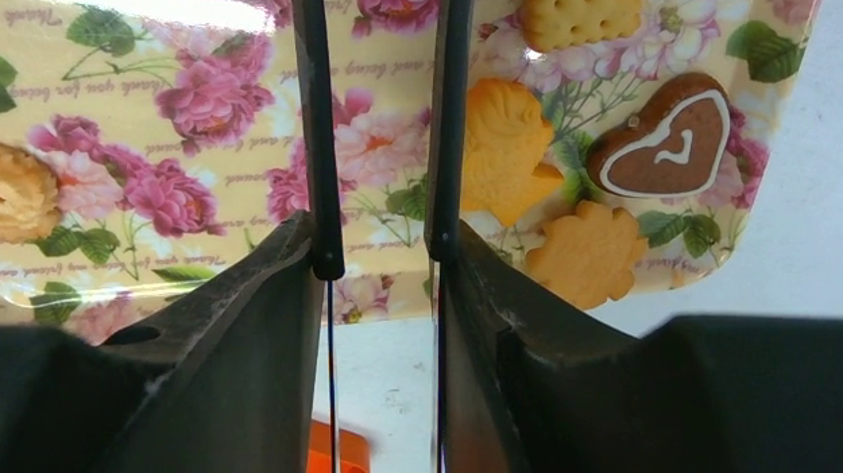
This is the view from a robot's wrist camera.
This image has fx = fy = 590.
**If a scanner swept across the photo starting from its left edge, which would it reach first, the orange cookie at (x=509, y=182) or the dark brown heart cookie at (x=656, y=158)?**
The orange cookie

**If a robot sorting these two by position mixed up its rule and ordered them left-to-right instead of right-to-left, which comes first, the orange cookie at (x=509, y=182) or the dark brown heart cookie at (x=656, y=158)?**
The orange cookie

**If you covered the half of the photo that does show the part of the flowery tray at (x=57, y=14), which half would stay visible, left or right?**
Right

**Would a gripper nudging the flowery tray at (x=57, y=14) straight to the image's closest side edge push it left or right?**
Left

